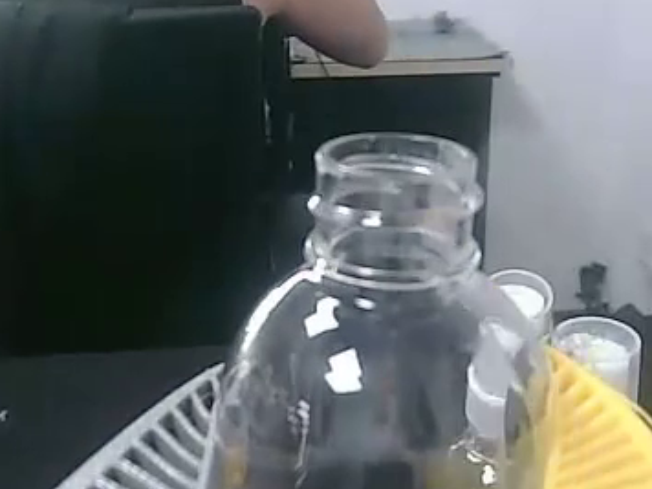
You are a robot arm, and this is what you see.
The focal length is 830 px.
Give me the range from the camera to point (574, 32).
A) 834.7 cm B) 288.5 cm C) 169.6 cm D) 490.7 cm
C) 169.6 cm

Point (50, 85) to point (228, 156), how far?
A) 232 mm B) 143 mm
B) 143 mm

